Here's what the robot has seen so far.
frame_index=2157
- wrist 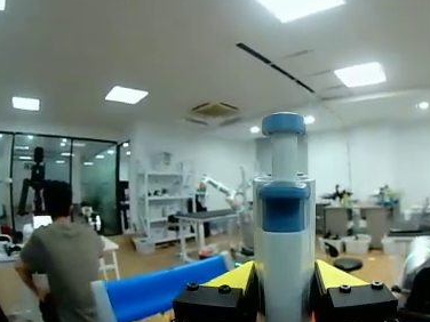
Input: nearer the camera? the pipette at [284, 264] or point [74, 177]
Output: Between the pipette at [284, 264] and point [74, 177], the lens is nearest to the pipette at [284, 264].
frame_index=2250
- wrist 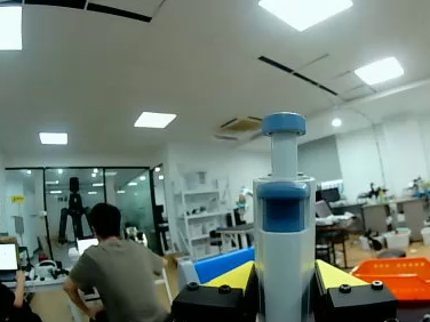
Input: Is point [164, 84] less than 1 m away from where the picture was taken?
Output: No
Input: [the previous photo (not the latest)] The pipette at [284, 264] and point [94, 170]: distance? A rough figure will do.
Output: The distance from the pipette at [284, 264] to point [94, 170] is 6.1 m.
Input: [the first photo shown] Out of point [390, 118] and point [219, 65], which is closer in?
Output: When point [390, 118] and point [219, 65] are compared by distance to the camera, the closer is point [219, 65].
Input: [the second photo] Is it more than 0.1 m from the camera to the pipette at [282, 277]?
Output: No
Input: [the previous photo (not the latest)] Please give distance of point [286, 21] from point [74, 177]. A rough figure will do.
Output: The distance separating point [286, 21] and point [74, 177] is roughly 5.3 m.
